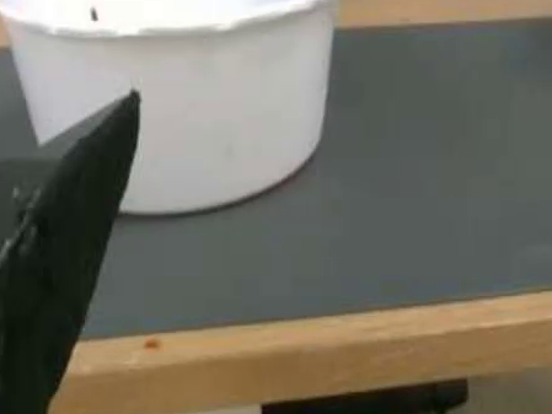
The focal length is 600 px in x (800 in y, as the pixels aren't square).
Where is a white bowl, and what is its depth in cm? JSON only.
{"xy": [175, 63], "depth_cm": 30.9}
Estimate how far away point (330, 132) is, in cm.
44.0
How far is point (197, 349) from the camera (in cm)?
27.3
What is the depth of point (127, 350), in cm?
27.3
